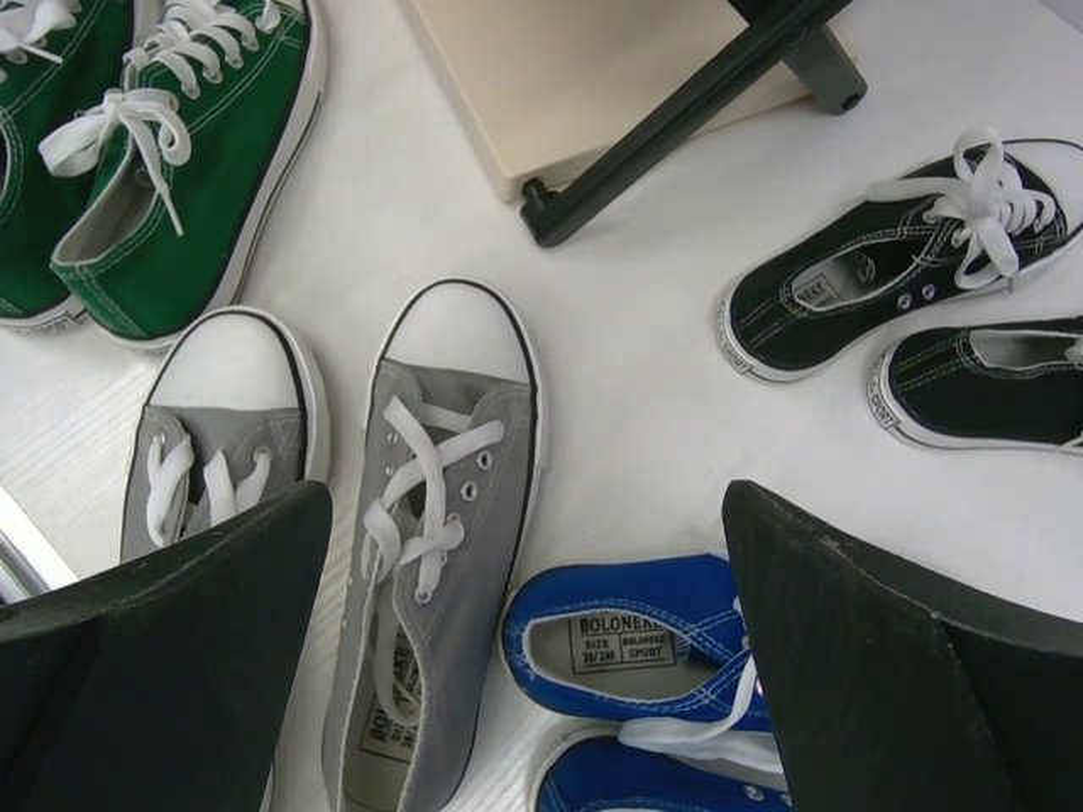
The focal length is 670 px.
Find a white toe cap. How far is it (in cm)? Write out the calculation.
Pixel: (457, 325)
Edge pixels: (401, 317), (518, 335)
Span in the image = sqrt((518 - 401)^2 + (335 - 317)^2) = 118 px
True span ≈ 5.7 cm
Depth = focal length * true span / span in the image = 670 * 5.7 / 118 = 32.4 cm
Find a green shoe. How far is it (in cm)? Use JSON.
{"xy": [193, 148], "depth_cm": 31.6}
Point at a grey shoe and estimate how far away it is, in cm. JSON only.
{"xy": [457, 418], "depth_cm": 29.8}
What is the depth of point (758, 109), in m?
0.417
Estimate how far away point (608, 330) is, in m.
0.372
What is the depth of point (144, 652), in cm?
7.9
